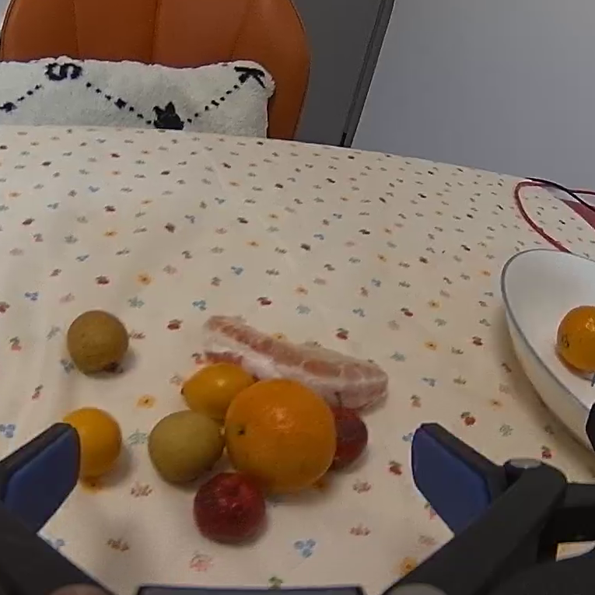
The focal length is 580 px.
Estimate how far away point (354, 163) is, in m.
0.52
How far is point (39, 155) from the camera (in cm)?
40.9
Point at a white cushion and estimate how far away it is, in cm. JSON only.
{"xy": [109, 96], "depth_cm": 72.5}
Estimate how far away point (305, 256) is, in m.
0.37
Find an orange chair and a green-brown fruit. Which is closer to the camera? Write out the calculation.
Orange chair: at (155, 8), depth ≈ 83.4 cm
Green-brown fruit: at (184, 446), depth ≈ 20.1 cm
Depths: 20.1 < 83.4
Closer: green-brown fruit
